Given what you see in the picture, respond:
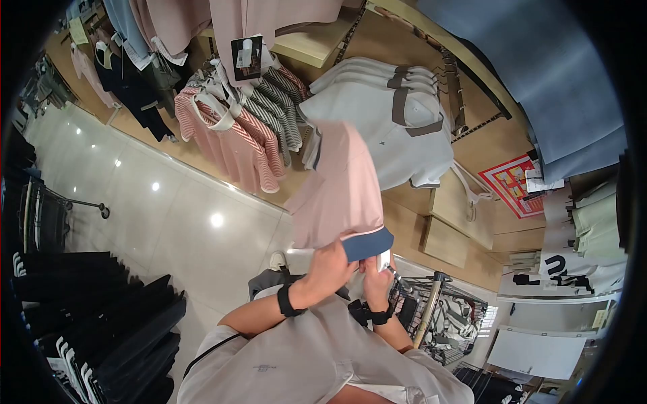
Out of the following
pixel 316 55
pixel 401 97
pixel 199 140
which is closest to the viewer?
pixel 316 55

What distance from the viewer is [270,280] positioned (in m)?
0.61

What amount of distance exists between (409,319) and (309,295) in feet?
2.27

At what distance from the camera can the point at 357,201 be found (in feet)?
1.17

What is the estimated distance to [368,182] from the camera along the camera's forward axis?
0.34 metres

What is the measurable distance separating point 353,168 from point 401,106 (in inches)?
11.82

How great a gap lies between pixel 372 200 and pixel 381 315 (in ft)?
0.80

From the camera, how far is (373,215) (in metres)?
0.34

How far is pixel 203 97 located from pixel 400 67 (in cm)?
60.5

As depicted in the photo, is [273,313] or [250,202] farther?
[250,202]

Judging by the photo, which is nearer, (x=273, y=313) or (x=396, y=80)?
(x=273, y=313)

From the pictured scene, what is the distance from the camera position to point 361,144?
13.52 inches

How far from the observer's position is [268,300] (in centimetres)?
35.9

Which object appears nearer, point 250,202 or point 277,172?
point 277,172

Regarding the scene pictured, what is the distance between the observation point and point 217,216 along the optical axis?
128.8 centimetres

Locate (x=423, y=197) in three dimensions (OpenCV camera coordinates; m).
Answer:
(0.868, -0.040, 1.557)

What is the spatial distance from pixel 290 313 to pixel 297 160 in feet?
3.82

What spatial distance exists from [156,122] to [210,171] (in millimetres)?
513

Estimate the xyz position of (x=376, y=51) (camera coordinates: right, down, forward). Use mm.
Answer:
(185, -476, 506)

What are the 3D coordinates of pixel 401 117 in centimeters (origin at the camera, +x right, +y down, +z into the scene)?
(23.8, -24.3, 52.3)

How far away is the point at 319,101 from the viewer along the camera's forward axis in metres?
0.60

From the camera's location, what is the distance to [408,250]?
1.53 m

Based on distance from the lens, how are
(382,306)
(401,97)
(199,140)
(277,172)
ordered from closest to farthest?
(382,306), (401,97), (277,172), (199,140)
